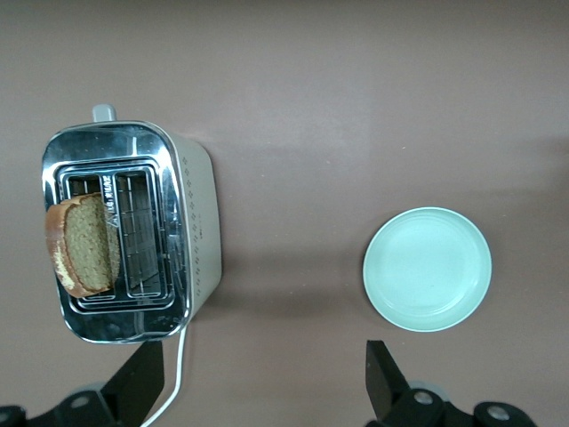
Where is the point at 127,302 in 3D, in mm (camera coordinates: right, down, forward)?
(-178, 95, 382)

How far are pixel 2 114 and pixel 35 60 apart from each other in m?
0.101

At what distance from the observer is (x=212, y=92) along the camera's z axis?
53.6 cm

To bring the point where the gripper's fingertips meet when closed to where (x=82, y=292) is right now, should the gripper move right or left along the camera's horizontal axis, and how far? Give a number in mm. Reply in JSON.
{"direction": "left", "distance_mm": 196}

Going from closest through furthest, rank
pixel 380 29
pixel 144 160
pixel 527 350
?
pixel 144 160 < pixel 380 29 < pixel 527 350

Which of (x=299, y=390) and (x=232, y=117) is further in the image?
(x=299, y=390)

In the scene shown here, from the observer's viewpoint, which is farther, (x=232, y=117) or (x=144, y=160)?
(x=232, y=117)

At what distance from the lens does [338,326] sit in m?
0.568

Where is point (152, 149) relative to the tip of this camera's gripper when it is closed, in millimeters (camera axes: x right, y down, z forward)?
(-132, -134, 199)

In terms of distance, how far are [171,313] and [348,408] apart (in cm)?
37.6

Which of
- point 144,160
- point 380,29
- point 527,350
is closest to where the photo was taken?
point 144,160

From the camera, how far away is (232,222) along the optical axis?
0.555 meters

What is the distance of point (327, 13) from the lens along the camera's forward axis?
521 mm

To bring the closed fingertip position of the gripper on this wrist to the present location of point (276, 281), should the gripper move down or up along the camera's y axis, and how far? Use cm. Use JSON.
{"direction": "down", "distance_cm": 4.3}

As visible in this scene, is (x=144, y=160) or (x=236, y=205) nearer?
(x=144, y=160)

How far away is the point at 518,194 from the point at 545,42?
23.1cm

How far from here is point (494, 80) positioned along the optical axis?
52.5 cm

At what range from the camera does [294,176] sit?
54.6cm

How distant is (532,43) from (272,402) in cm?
70.5

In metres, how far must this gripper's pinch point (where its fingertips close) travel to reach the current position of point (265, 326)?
0.424

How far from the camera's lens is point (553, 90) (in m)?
0.524

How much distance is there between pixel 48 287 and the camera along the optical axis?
1.878 feet

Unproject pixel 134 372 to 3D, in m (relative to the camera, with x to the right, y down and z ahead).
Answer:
(-0.055, 0.056, 0.123)

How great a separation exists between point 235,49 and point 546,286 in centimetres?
62.3

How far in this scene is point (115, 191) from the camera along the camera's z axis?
0.370 metres

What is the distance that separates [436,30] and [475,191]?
25.4cm

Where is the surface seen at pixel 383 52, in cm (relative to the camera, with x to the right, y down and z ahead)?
(14.8, -25.2, 52.5)
